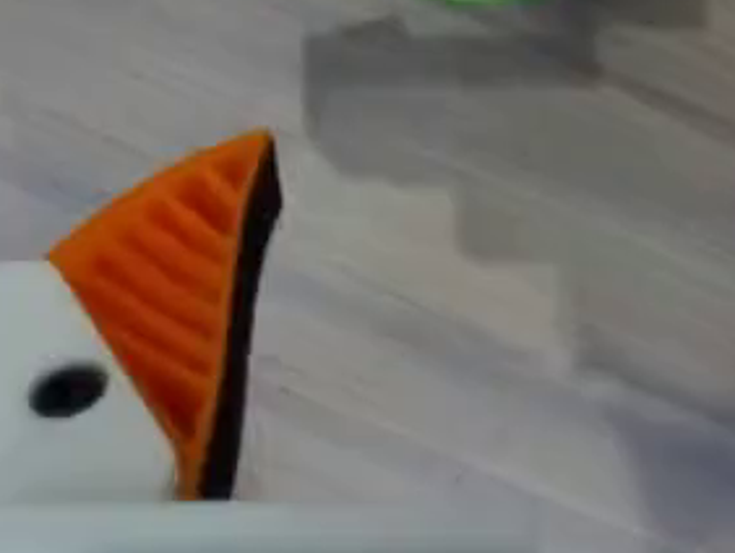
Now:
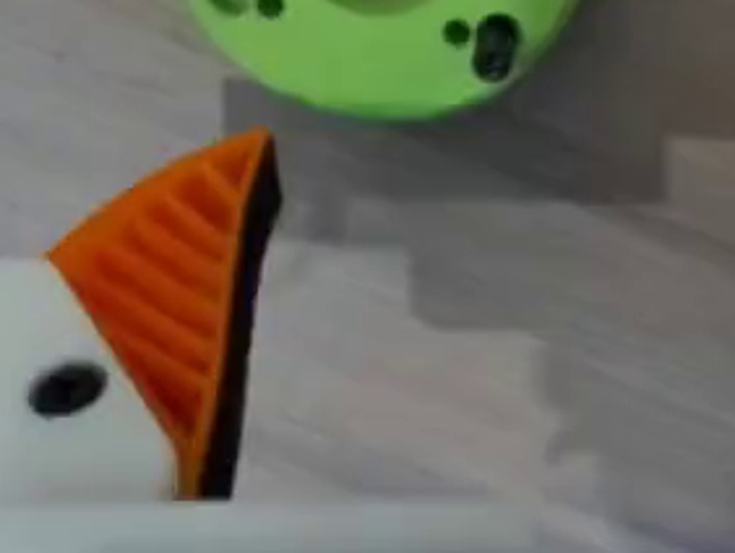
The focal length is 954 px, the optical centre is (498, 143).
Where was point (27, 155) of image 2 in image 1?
[154, 29]
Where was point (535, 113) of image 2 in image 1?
[591, 7]
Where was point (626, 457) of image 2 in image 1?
[650, 325]
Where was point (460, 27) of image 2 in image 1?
out of view
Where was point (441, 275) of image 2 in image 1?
[501, 150]
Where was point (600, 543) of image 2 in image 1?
[623, 406]
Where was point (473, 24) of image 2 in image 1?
out of view
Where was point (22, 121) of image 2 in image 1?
out of view
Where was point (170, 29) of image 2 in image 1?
out of view
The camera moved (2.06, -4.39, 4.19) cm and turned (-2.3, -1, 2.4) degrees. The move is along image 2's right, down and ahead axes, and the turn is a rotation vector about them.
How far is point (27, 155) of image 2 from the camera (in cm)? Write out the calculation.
In image 1: (154, 29)
Lens distortion: small
Corrected for the turn = (154, 29) rotated by (2.3, 1, -2.4) degrees = (166, 5)
Shift in y = 5 - 155 = -150 px
Pixels from centre = 5 - 143 = -138 px
Depth = (focal length · move down - pixels from centre · move ahead) / shift = (954 · (-4.39) - (-138) · 4.19) / (-150) = (-4188.06 - (-578.22)) / (-150) = -3609.84 / (-150) = 24.1 cm
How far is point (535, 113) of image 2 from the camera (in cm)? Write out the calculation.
In image 1: (591, 7)
Lens distortion: small
Corrected for the turn = (591, 7) rotated by (2.3, 1, -2.4) degrees = (602, -37)
Shift in y = -37 - 113 = -150 px
Pixels from centre = -37 - 143 = -180 px
Depth = (focal length · move down - pixels from centre · move ahead) / shift = (954 · (-4.39) - (-180) · 4.19) / (-150) = (-4188.06 - (-754.2)) / (-150) = -3433.86 / (-150) = 22.9 cm
